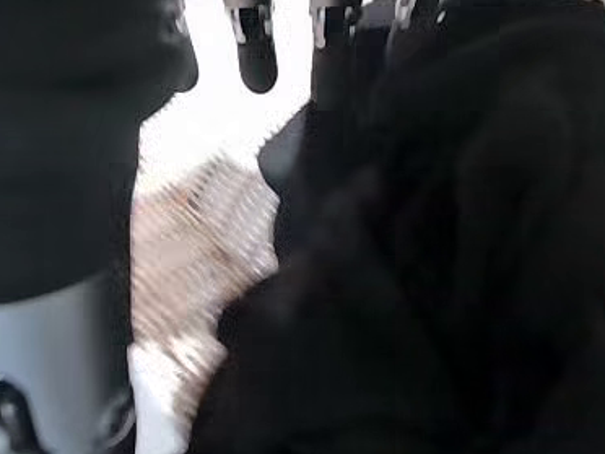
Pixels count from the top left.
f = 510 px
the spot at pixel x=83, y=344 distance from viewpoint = 0.086 metres
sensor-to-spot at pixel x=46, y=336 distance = 0.082 metres
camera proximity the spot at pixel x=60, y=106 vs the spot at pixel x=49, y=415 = the spot at pixel x=60, y=106
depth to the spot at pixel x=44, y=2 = 0.050 metres
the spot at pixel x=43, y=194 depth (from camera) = 0.065 metres
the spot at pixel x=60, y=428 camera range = 0.104 metres
